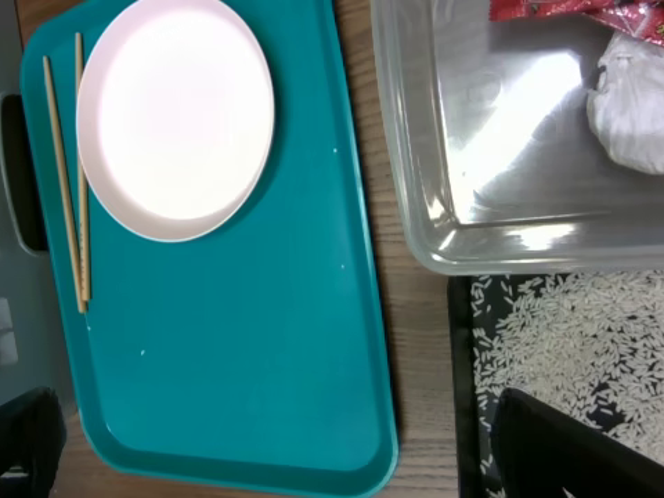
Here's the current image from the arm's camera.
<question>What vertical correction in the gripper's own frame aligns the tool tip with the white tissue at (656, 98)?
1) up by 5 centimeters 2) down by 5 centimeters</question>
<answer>1</answer>
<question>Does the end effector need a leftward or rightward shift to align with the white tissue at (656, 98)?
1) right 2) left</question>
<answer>1</answer>
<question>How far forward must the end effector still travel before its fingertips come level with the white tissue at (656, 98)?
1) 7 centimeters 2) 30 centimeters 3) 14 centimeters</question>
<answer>3</answer>
